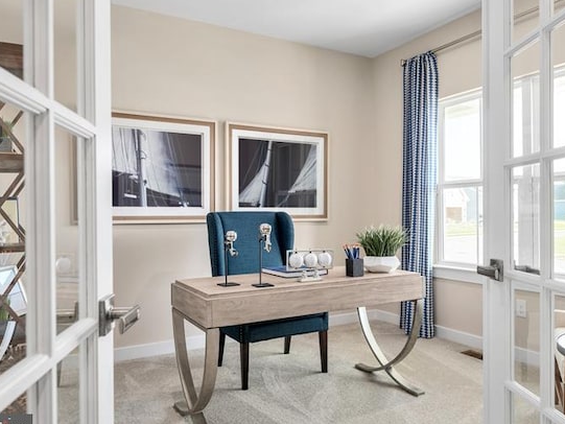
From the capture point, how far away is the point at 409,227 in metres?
3.81

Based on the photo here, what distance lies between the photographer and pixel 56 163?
2.19 feet

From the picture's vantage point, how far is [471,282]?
11.2ft

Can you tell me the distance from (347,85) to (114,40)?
2237 mm

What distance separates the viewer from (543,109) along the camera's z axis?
1080 mm

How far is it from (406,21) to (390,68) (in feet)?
2.20

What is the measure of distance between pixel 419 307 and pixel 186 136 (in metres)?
2.27

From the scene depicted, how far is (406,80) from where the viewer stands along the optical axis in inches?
154

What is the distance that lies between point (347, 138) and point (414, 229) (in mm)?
1210

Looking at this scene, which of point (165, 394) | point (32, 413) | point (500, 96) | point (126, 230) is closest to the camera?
point (32, 413)

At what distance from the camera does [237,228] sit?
3020 millimetres

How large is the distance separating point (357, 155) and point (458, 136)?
1.08 m

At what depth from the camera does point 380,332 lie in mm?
3907

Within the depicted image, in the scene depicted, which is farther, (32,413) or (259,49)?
(259,49)

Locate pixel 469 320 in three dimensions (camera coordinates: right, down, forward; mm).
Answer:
(1564, 903, 3450)

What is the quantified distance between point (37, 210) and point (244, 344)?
2.09 metres

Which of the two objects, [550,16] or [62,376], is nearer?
[62,376]

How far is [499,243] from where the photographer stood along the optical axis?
130 cm

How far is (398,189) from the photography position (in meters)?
4.10

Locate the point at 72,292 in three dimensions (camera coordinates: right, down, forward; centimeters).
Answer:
(-37, 14, 74)

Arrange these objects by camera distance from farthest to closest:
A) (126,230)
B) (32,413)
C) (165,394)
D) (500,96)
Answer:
(126,230), (165,394), (500,96), (32,413)

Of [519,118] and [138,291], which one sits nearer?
[519,118]

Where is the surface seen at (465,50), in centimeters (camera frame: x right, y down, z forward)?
(152, -134, 345)
